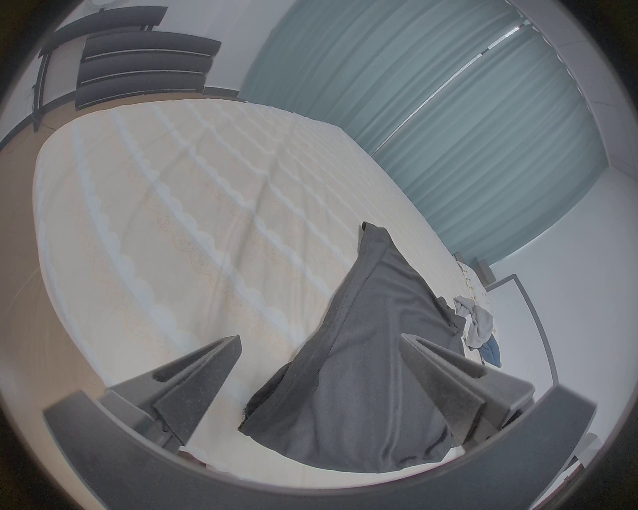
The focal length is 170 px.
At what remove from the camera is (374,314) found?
0.247 metres

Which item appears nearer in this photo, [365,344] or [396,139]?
[365,344]

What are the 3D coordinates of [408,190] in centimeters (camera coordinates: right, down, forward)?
(81.3, -57.4, 138.1)

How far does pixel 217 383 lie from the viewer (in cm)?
6.5

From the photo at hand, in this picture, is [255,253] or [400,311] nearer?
[255,253]

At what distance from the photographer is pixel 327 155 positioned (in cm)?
51.4

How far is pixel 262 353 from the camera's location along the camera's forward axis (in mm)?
138

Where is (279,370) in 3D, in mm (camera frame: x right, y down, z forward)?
(-35, 108, 139)

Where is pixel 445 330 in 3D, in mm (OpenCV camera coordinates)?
(362, 217, 397)

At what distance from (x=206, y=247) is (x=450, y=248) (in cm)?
204.2

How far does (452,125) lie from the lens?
934 millimetres

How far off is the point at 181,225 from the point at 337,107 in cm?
167.1

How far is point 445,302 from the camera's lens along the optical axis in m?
0.459

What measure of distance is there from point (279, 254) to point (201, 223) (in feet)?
0.316

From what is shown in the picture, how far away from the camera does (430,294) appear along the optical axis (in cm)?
42.2

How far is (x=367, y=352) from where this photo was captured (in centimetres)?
20.1

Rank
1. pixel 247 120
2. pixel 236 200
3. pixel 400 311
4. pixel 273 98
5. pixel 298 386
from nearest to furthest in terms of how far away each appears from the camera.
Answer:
pixel 298 386 → pixel 236 200 → pixel 400 311 → pixel 247 120 → pixel 273 98

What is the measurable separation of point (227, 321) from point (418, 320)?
0.360 metres

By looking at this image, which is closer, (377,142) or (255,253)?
(255,253)

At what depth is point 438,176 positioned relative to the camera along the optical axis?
120.5 centimetres

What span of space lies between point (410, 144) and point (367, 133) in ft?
1.227

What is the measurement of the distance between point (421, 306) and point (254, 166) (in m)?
0.455

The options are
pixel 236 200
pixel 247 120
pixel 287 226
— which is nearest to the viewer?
pixel 236 200
